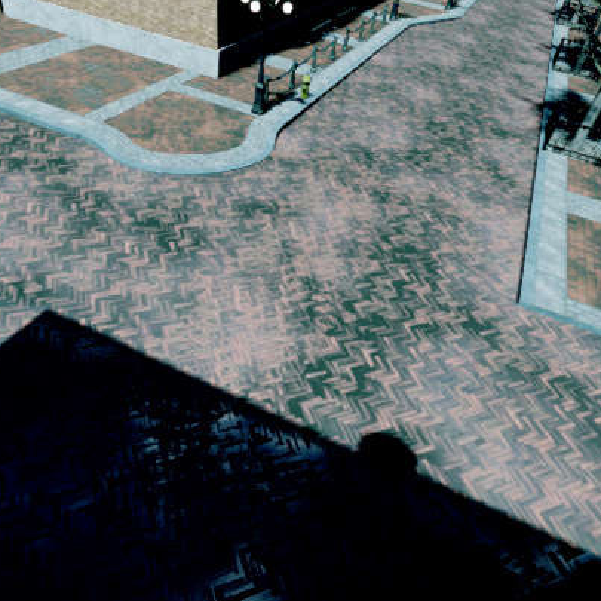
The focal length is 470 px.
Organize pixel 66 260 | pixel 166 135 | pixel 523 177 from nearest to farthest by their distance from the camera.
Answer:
pixel 66 260
pixel 166 135
pixel 523 177

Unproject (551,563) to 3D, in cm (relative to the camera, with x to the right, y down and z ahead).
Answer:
(315, 330, 606)

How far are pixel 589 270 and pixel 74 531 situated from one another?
10.9 meters

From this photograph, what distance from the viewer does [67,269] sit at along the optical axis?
8726 mm

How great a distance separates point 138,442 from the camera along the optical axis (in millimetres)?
6500

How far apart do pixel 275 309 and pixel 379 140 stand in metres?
8.20

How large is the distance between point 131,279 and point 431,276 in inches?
235

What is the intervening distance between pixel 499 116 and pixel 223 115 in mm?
10107

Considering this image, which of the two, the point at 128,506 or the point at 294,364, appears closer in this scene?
the point at 128,506

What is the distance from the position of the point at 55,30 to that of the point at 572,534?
846 inches

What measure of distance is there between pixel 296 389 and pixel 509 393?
141 inches

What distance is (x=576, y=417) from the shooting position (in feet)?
25.5

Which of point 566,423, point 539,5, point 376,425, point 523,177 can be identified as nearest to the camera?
point 376,425

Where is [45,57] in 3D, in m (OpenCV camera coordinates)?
(-8.46, -8.07, 15.52)

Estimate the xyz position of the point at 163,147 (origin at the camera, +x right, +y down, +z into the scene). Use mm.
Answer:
(-3601, -4035, 12407)

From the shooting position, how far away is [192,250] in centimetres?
957

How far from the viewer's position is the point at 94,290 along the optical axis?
8432 mm

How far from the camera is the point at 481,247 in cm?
1096

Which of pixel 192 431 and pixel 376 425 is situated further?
pixel 376 425

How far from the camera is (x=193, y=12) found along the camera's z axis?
15.1 meters

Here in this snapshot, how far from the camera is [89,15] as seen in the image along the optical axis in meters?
16.6

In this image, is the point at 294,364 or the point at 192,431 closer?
the point at 192,431

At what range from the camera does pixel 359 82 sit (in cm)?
1796
